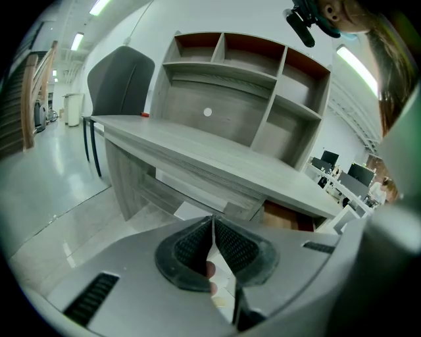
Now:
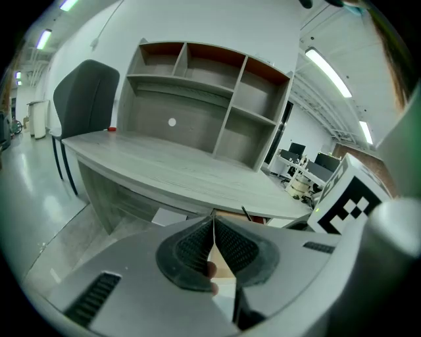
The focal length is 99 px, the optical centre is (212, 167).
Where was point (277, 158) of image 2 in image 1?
[308, 166]
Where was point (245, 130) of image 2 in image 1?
[287, 125]
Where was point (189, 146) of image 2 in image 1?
[224, 138]
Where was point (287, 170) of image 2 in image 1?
[317, 180]
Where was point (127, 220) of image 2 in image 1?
[148, 210]
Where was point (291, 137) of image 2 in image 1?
[323, 144]
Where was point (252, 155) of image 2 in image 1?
[293, 154]
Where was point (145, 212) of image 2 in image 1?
[168, 203]
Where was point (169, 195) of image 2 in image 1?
[214, 173]
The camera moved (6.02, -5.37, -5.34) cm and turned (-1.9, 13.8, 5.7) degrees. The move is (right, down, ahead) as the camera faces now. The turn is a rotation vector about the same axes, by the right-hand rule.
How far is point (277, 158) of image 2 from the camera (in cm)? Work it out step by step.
Match in image 1: (308, 166)
Lens distortion: too large to triangulate
Depth by eye ≈ 305.7 cm
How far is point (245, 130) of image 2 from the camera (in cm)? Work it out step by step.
Match in image 1: (287, 125)
Lens distortion: too large to triangulate
Depth by eye ≈ 55.5 cm
